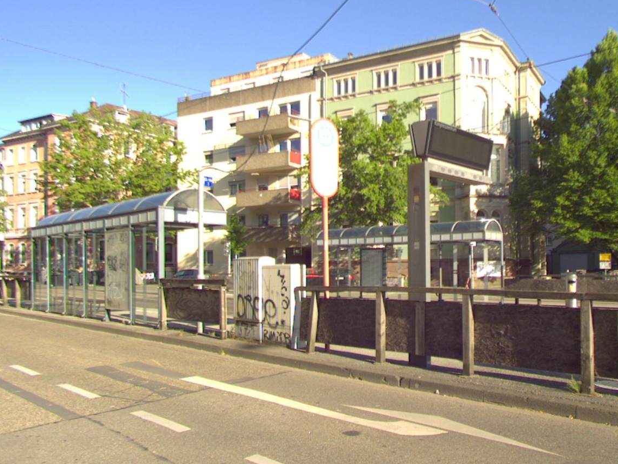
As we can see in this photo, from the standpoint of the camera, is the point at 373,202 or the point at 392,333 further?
the point at 373,202

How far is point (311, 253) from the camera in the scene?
1925 inches

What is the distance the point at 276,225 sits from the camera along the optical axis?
43.4 metres

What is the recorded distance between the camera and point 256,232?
42.5 metres

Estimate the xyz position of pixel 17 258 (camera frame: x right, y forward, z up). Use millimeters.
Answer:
(-31579, 64270, -2993)

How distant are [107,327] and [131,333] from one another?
1312 mm

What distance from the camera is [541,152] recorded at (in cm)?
3163

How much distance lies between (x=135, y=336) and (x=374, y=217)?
2248cm

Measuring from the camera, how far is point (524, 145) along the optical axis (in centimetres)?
3878

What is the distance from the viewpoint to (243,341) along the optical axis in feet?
31.6

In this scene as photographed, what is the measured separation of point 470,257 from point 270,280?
12.3 m

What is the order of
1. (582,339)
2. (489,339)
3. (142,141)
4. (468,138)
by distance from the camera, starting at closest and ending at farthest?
(582,339)
(489,339)
(468,138)
(142,141)

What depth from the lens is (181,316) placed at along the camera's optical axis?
443 inches

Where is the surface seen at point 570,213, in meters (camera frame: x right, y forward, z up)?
(16.33, 32.16, 1.18)

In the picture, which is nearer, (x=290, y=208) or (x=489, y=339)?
(x=489, y=339)

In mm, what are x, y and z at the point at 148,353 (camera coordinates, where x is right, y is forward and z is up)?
(-2689, 9599, -2016)

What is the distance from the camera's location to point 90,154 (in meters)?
42.4

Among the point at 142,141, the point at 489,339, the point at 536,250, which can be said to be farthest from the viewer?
the point at 142,141

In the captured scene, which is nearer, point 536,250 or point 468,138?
point 468,138

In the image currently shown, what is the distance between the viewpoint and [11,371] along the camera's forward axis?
8.28 m

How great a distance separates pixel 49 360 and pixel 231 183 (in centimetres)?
3771

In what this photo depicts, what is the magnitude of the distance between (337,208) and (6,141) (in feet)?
145

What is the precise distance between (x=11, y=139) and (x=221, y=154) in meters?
30.8
